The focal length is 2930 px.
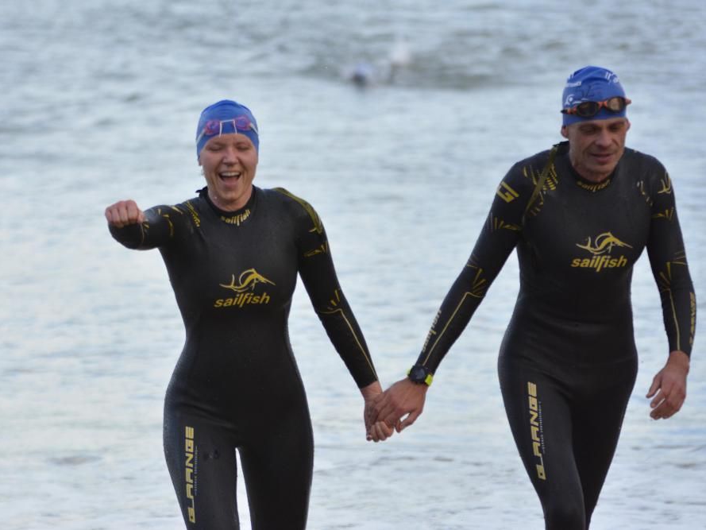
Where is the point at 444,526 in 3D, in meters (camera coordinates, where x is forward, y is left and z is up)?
(14.94, -0.47, -1.33)

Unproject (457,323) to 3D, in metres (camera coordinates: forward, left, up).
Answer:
(11.00, -0.39, -0.22)

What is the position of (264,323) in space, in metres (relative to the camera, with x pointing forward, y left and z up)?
(10.33, 0.31, -0.20)

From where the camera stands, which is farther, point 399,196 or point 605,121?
point 399,196

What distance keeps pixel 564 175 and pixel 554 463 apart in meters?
1.22

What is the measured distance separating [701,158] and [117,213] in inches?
1159

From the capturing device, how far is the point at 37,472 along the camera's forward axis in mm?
16752

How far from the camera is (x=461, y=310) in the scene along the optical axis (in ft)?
36.0

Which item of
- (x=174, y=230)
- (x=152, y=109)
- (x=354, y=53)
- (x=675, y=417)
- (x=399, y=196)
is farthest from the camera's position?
(x=354, y=53)

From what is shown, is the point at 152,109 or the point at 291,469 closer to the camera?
the point at 291,469

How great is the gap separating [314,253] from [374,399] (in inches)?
26.8

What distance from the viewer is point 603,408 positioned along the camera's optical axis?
11.1 metres

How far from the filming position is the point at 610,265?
1085 centimetres

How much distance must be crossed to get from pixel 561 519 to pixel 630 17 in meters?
55.9

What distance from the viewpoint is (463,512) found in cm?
1535

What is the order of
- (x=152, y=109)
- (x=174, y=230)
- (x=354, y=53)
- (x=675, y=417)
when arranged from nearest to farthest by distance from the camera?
1. (x=174, y=230)
2. (x=675, y=417)
3. (x=152, y=109)
4. (x=354, y=53)

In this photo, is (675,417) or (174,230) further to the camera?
(675,417)

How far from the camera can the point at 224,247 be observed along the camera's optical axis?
1018 centimetres

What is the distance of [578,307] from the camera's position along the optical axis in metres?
11.0

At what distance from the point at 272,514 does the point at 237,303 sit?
2.48ft

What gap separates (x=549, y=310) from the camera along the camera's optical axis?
1105 centimetres

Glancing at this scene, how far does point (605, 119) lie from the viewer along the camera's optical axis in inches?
421

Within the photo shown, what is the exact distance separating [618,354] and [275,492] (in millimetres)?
1624
